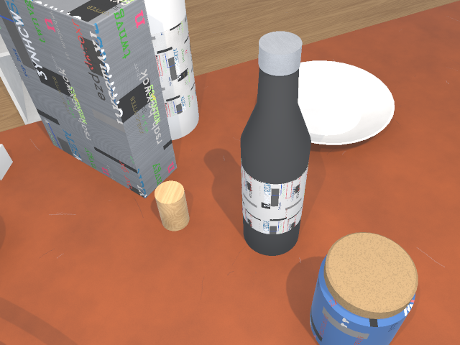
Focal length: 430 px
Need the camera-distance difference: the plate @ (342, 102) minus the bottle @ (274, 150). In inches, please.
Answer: 10.4
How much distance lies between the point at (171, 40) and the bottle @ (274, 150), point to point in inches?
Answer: 8.3
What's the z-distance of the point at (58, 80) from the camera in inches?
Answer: 17.5
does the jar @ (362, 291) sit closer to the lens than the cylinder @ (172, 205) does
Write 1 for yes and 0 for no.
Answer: 1
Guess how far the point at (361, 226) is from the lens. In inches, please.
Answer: 18.6
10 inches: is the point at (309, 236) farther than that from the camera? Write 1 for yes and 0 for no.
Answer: 1
